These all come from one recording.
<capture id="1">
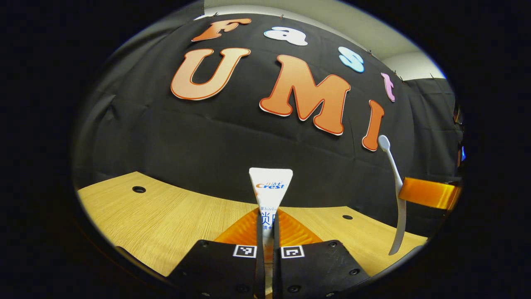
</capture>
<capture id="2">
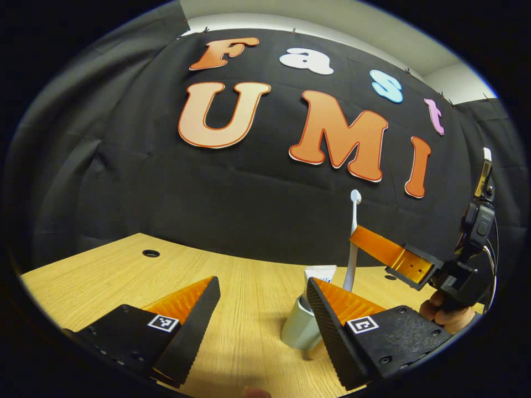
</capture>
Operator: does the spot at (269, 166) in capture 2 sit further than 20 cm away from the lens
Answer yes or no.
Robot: yes
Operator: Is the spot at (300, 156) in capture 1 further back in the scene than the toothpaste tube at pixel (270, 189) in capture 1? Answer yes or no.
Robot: yes
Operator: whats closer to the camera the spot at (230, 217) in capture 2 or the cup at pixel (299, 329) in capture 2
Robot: the cup at pixel (299, 329) in capture 2
